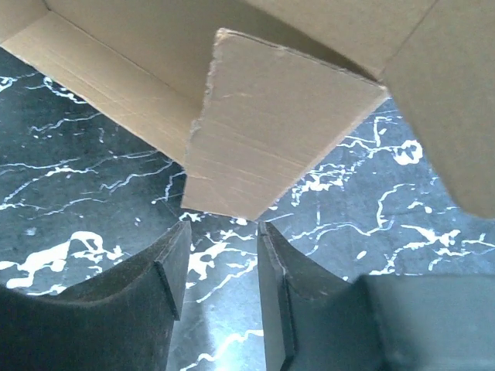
| distance, fingertips to the box located at column 240, row 81 (cm) | 6.3 |
